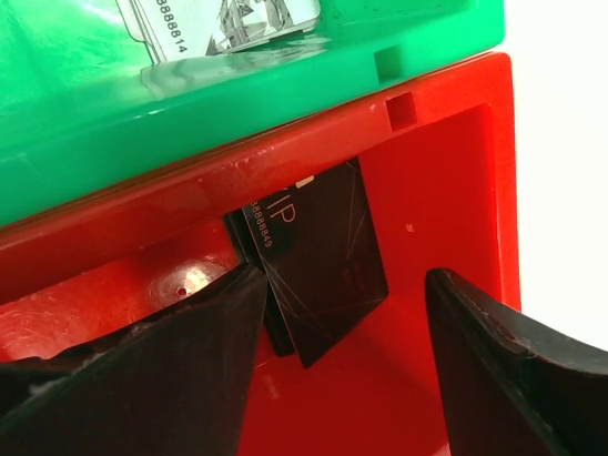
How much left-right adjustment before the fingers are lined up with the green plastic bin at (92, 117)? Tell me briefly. From here, 4.0 centimeters left.
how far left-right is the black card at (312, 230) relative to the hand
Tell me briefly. 1.3 centimeters left, more or less.
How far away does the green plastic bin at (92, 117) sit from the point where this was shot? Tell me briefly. About 7.0 centimeters from the camera.
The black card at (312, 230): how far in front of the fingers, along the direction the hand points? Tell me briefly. Around 2.3 centimeters forward.
